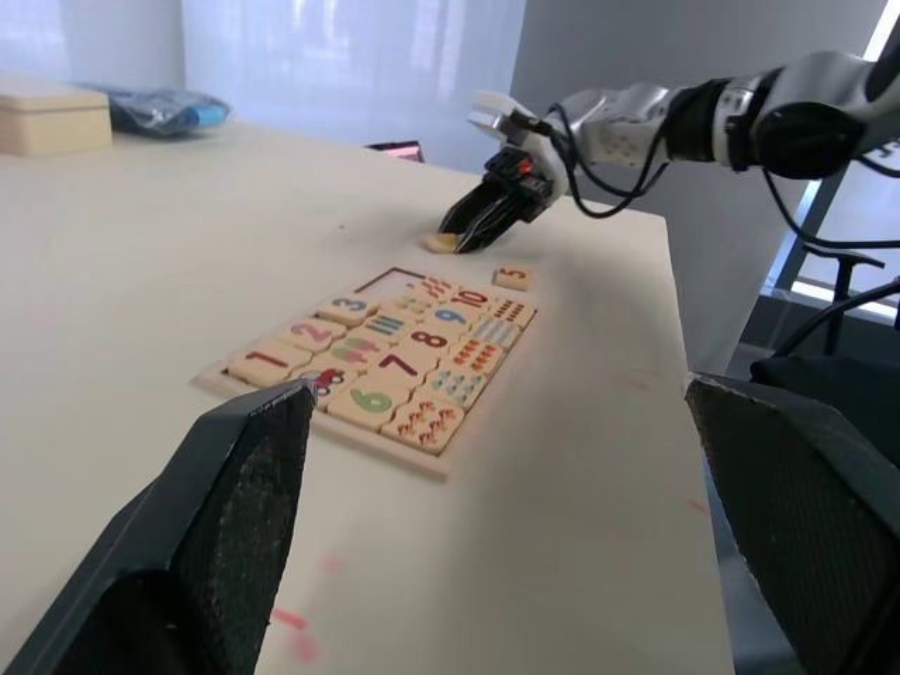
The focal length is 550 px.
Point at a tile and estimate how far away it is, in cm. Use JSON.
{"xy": [426, 422], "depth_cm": 24.8}
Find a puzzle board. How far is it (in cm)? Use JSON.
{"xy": [401, 352], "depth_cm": 30.0}
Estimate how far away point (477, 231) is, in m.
0.474
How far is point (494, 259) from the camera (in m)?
0.477
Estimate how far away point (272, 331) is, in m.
0.300
